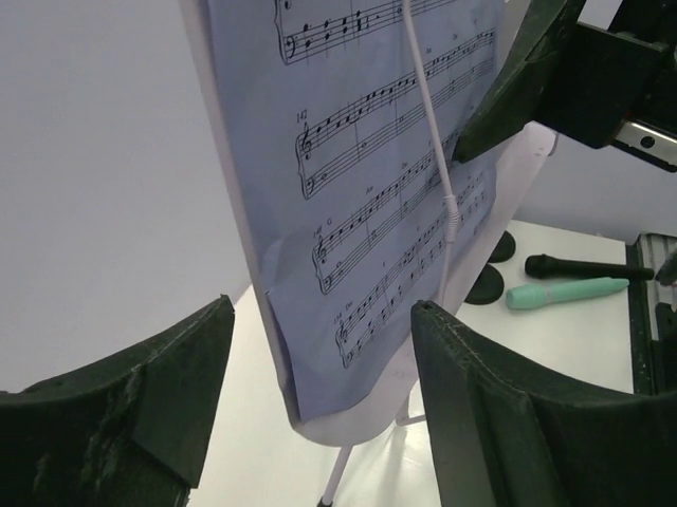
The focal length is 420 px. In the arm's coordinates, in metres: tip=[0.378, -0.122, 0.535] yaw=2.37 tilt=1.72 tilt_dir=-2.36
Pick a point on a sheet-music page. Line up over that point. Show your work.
Sheet-music page: at (321, 94)
Spot straight below the gripper: (333, 363)
Gap right in the image ≈ 0.007 m (as if seen from straight overhead; perspective puts the point's pixel left of the landing spot)
Gap up in the image ≈ 0.025 m
Image right, in the arm's axes = (cos(yaw), sin(yaw)) = (cos(2.37), sin(2.37)) = (-0.717, 0.697)
Image up, in the arm's axes = (-sin(yaw), cos(yaw)) = (-0.697, -0.717)
Move = gap right × image right + gap up × image up = 0.007 × (-0.717, 0.697) + 0.025 × (-0.697, -0.717) = (-0.022, -0.013) m
New position = tip + move = (0.378, -0.122) + (-0.022, -0.013) = (0.356, -0.135) m
Length of the move = √((-0.022)² + (-0.013)²) = 0.026 m
Lined up to begin with (within 0.02 m)? 0.026 ≥ 0.02, so no
